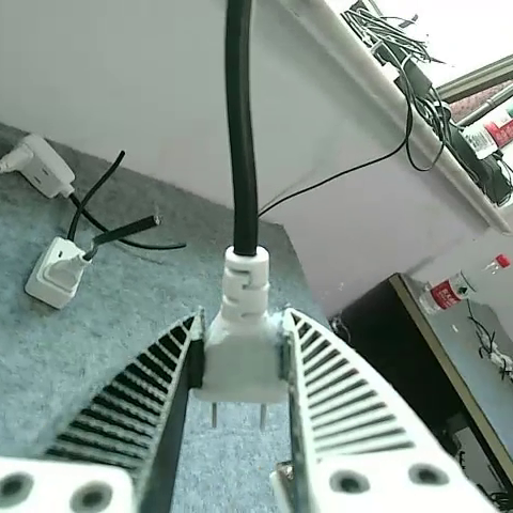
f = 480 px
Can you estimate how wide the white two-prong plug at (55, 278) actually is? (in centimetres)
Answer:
Around 3.3 cm, I'd say.
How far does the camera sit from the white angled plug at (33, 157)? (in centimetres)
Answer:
39.7 cm.
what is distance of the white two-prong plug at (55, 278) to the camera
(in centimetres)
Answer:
Around 33.7 cm.
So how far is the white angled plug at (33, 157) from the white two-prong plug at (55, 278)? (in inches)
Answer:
Estimated: 4.7 in.
